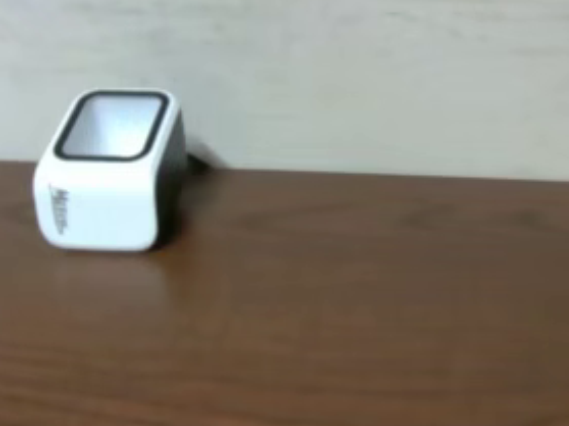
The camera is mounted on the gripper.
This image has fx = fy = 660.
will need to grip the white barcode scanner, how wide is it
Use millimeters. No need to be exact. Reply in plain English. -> About 107 mm.
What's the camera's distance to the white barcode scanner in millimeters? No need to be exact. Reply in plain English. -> 460 mm, roughly.
